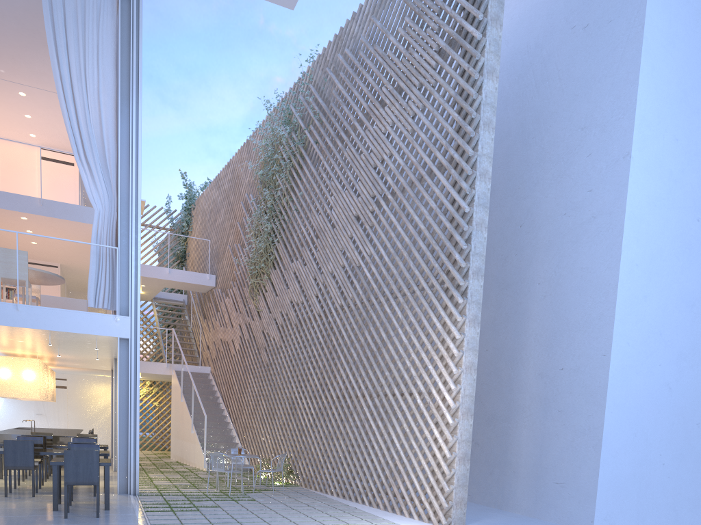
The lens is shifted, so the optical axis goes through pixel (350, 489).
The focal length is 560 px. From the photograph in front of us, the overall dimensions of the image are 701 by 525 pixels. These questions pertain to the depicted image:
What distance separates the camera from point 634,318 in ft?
12.5

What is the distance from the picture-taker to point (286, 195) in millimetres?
5892

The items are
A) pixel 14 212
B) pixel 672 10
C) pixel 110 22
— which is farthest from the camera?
pixel 14 212

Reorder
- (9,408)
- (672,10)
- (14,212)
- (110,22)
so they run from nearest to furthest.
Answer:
(672,10)
(110,22)
(14,212)
(9,408)

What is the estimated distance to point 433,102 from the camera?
12.9ft

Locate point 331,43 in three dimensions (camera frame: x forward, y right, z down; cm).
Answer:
(515, -17, -408)

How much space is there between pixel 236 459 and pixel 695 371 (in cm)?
384

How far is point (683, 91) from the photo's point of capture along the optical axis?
3.73 meters

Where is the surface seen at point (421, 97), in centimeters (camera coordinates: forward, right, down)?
(392, 49, -273)

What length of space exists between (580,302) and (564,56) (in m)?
1.86

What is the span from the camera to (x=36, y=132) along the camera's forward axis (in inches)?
250

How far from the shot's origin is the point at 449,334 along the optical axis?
3.84 metres

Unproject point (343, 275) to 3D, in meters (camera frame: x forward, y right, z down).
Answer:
(4.90, -0.06, -1.86)

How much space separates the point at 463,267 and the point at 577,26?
82.7 inches

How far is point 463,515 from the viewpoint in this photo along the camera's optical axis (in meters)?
3.90

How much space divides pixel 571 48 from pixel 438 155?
1427 millimetres

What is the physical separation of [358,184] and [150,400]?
6422 mm

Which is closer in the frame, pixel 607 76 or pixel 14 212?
pixel 607 76

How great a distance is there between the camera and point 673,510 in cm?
420

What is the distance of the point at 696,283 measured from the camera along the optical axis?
157 inches

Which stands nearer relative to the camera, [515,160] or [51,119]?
[515,160]

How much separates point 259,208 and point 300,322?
1.83 m

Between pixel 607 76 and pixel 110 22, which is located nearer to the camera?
pixel 607 76
